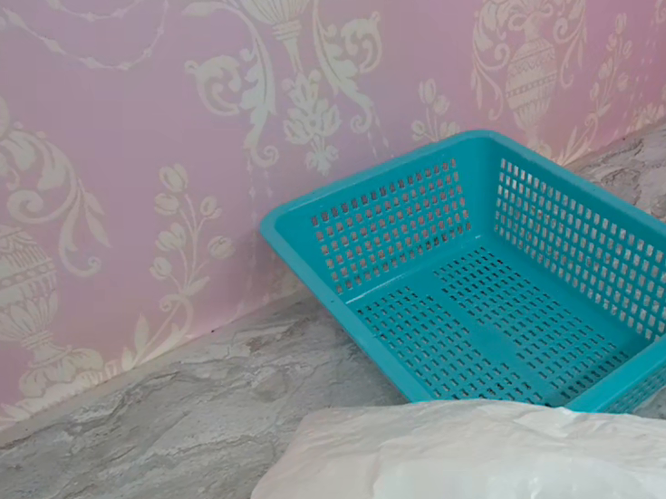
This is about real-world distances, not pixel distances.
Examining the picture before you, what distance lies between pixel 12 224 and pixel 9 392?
0.148 meters

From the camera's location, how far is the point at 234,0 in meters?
0.577

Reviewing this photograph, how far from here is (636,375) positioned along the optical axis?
1.143ft

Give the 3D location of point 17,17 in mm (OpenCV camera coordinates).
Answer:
(-201, -142, 531)

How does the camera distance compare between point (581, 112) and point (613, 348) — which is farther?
point (581, 112)

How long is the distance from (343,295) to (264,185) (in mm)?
123

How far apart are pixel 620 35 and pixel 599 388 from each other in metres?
0.574

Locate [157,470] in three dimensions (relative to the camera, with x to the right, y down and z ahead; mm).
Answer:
(-133, 168, 534)

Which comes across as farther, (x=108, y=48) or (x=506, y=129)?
(x=506, y=129)

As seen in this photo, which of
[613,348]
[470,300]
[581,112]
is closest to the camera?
[613,348]

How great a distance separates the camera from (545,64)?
72.8cm

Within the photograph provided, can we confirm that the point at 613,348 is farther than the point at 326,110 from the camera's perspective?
No

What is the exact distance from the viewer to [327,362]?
585 mm

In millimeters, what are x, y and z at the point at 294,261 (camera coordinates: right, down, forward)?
(-26, 11, 534)

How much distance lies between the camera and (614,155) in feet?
2.549

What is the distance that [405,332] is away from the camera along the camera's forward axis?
587 mm

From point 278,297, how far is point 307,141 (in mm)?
153

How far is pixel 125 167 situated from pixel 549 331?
384 mm

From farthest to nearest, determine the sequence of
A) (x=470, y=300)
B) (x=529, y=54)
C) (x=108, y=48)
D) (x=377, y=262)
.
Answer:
(x=529, y=54) → (x=377, y=262) → (x=470, y=300) → (x=108, y=48)

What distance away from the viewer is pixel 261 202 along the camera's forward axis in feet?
2.150

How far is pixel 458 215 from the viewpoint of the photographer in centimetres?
66.7

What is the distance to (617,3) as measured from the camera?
0.737 m

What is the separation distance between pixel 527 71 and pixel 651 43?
0.221 metres
